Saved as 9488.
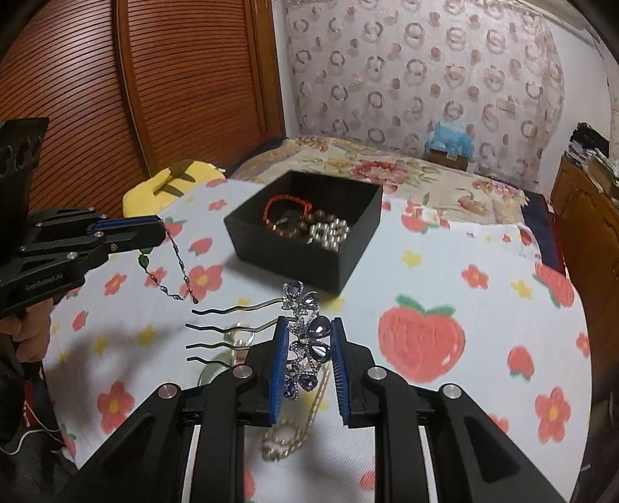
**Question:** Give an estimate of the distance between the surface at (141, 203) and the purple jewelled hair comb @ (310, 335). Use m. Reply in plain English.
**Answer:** The segment joining the surface at (141, 203) and the purple jewelled hair comb @ (310, 335) has a length of 0.676 m.

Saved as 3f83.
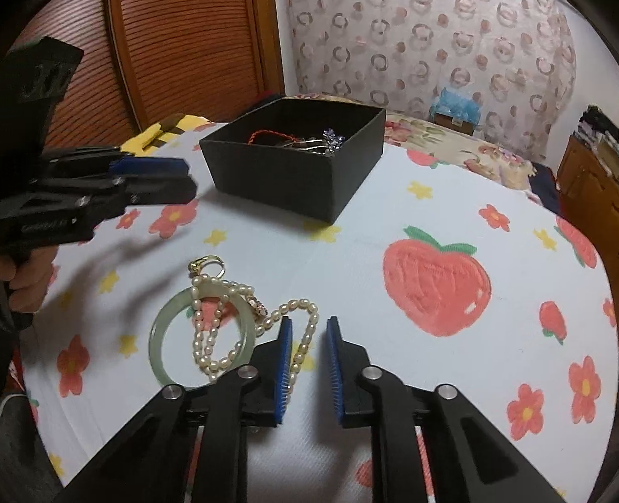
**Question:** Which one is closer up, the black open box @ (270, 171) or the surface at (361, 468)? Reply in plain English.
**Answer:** From the camera's viewpoint, the closer of the black open box @ (270, 171) and the surface at (361, 468) is the surface at (361, 468).

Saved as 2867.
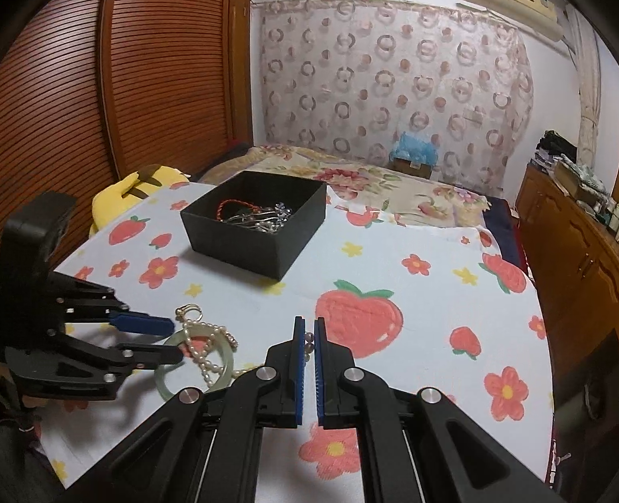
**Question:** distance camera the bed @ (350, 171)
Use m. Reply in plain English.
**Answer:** The distance between the lens and the bed @ (350, 171) is 1.253 m.

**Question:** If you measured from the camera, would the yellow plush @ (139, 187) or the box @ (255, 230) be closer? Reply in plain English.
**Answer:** Between the yellow plush @ (139, 187) and the box @ (255, 230), the one closer to the camera is the box.

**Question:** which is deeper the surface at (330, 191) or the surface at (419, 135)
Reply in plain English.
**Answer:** Of the surface at (330, 191) and the surface at (419, 135), the camera is farther from the surface at (419, 135).

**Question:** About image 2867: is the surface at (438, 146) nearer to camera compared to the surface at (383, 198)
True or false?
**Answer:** False.

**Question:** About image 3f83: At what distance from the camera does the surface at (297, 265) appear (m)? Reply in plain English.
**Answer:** Measured from the camera, the surface at (297, 265) is 0.161 m away.

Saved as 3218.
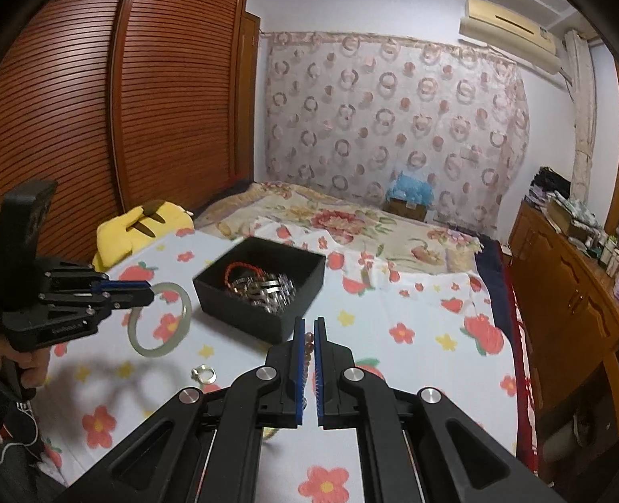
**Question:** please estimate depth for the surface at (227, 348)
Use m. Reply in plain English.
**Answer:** From the lens, the surface at (227, 348) is about 0.264 m away.

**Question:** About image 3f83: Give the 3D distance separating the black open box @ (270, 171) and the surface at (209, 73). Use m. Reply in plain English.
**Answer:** Taking depth into account, the black open box @ (270, 171) and the surface at (209, 73) are 1.058 m apart.

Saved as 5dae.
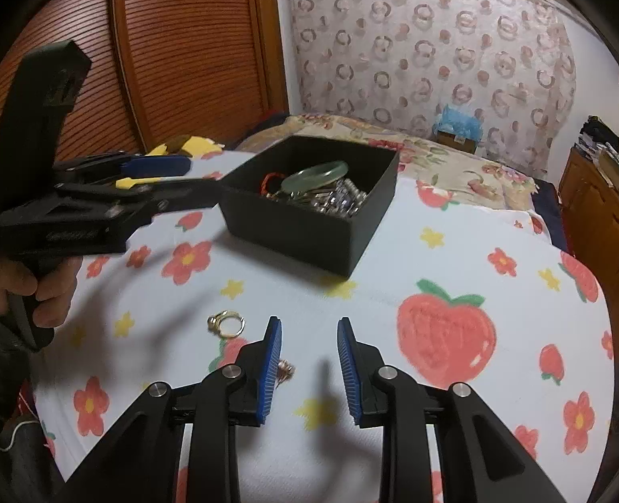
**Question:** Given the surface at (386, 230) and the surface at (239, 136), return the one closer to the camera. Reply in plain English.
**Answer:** Of the surface at (386, 230) and the surface at (239, 136), the lower depth value goes to the surface at (386, 230).

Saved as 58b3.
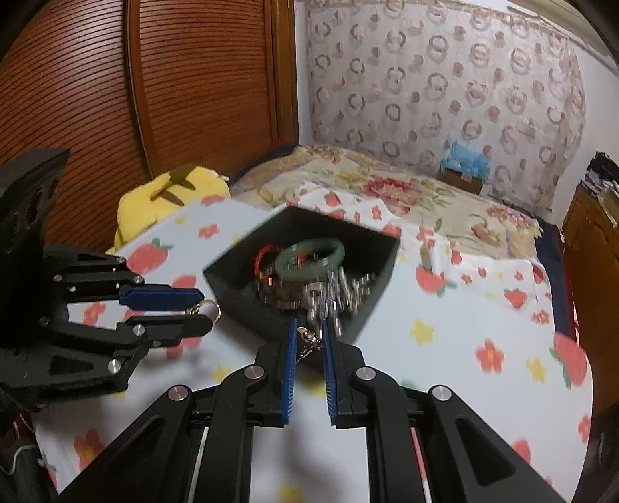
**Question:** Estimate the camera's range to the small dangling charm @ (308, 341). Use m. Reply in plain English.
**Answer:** Seen from the camera, the small dangling charm @ (308, 341) lies at a depth of 0.121 m.

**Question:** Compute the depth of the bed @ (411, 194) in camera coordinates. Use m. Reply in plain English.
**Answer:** The distance between the lens and the bed @ (411, 194) is 1.020 m.

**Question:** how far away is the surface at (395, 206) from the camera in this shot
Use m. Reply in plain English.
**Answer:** In camera coordinates, the surface at (395, 206) has a depth of 0.944 m.

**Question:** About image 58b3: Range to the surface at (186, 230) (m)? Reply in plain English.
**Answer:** The z-distance from the camera to the surface at (186, 230) is 0.349 m.

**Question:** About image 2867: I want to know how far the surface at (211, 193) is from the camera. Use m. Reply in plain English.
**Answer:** Seen from the camera, the surface at (211, 193) lies at a depth of 0.289 m.

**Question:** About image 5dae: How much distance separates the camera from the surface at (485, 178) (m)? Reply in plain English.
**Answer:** The surface at (485, 178) has a depth from the camera of 0.848 m.

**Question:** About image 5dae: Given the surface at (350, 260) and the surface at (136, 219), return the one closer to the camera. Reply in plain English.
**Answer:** For the surface at (350, 260) versus the surface at (136, 219), closer to the camera is the surface at (136, 219).

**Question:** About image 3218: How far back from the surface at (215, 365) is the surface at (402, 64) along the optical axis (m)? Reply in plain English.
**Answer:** From the camera, the surface at (402, 64) is more distant than the surface at (215, 365) by 1.197 m.

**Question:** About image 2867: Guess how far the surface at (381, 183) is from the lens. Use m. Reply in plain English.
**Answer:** The surface at (381, 183) is at a depth of 1.153 m.

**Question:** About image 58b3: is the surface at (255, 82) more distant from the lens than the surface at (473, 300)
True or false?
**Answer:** True.

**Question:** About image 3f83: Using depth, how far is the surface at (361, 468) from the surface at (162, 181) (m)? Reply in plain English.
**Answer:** The straight-line distance between the surface at (361, 468) and the surface at (162, 181) is 0.183 m.

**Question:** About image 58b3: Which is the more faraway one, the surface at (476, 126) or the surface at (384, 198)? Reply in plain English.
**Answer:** Checking the surface at (476, 126) against the surface at (384, 198), the farther from the camera turns out to be the surface at (476, 126).

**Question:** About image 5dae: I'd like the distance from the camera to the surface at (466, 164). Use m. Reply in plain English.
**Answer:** The surface at (466, 164) is at a depth of 0.924 m.

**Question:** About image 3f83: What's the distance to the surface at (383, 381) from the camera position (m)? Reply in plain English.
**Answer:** The depth of the surface at (383, 381) is 0.072 m.

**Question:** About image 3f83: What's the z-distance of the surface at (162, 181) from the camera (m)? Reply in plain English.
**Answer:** From where the picture was taken, the surface at (162, 181) is about 0.120 m away.

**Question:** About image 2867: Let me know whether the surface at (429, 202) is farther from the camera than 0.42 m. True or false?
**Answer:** True.

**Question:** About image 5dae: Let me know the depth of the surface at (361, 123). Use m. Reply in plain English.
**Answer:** Along the camera's viewing axis, the surface at (361, 123) is 1.257 m out.

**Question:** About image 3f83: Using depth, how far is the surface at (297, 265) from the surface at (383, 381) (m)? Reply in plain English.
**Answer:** Measured point to point, the surface at (297, 265) and the surface at (383, 381) are 0.101 m apart.

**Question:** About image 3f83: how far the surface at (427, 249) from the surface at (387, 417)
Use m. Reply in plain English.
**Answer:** The vector from the surface at (427, 249) to the surface at (387, 417) has a length of 0.130 m.

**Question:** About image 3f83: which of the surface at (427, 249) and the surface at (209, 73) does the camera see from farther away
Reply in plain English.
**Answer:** From the camera's viewpoint, the farther of the surface at (427, 249) and the surface at (209, 73) is the surface at (209, 73).

